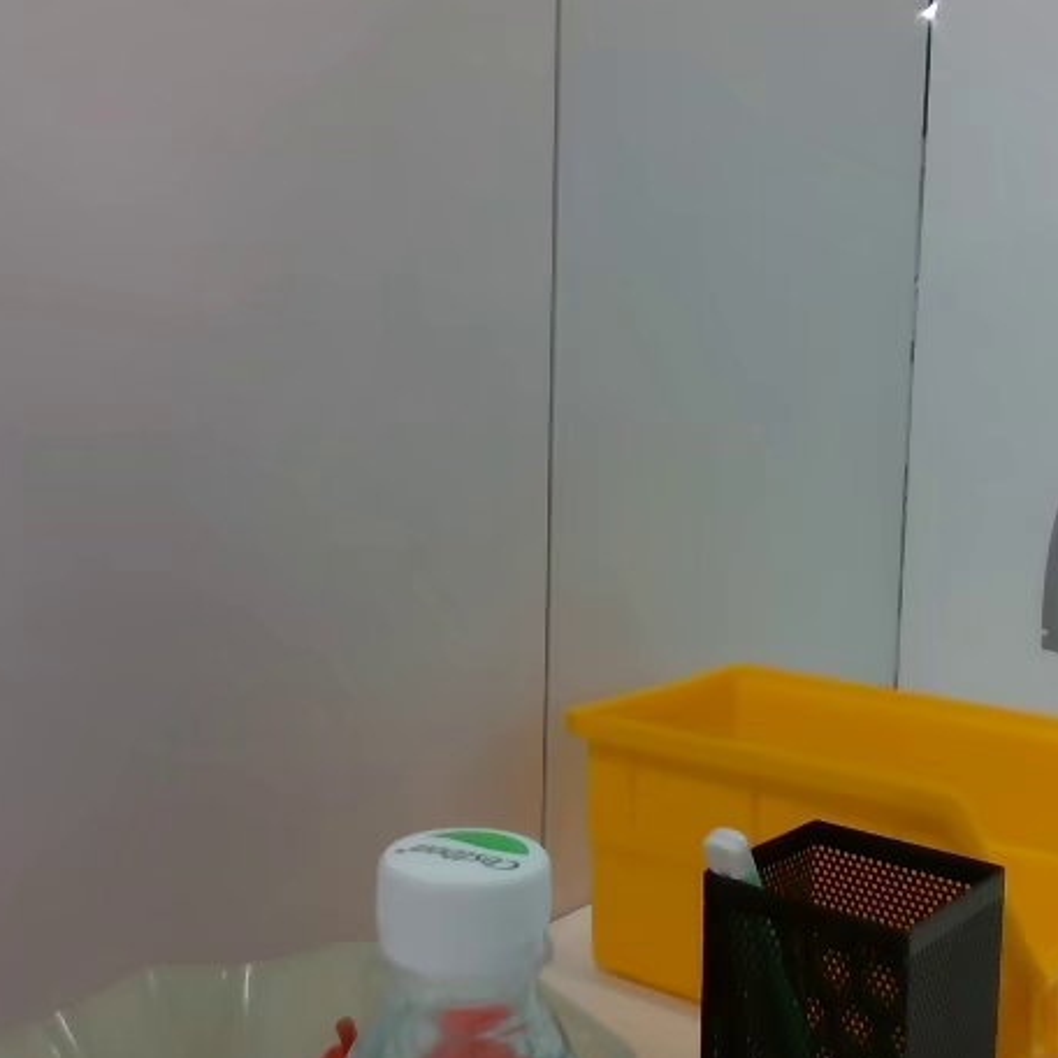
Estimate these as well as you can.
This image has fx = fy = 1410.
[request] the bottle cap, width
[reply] Approx. 1.2 inches.
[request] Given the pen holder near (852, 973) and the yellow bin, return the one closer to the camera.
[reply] The pen holder.
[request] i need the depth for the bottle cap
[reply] Approx. 9.5 inches.
